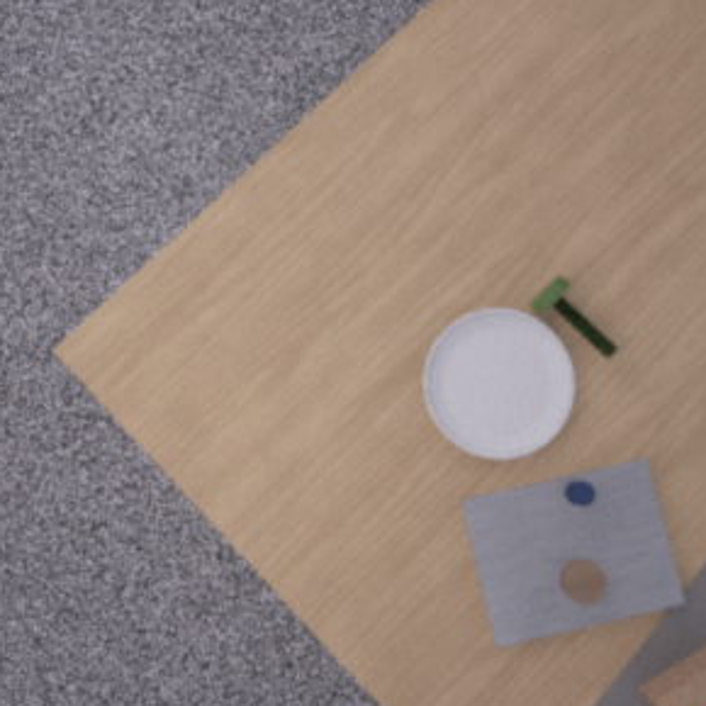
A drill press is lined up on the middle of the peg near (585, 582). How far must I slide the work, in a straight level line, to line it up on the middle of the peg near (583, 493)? 9 centimeters
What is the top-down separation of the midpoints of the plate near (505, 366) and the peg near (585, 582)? 23 centimeters
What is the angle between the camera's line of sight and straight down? 6°
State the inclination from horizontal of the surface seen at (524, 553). 0°
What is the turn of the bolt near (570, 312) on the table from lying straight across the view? 45°
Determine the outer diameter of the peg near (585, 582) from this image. 5 centimeters
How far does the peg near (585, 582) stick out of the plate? 2 centimeters
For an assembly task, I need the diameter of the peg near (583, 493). 3 centimeters
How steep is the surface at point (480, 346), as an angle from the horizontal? 1°
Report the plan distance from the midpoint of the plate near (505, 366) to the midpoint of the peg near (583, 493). 15 centimeters
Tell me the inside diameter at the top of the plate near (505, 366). 16 centimeters
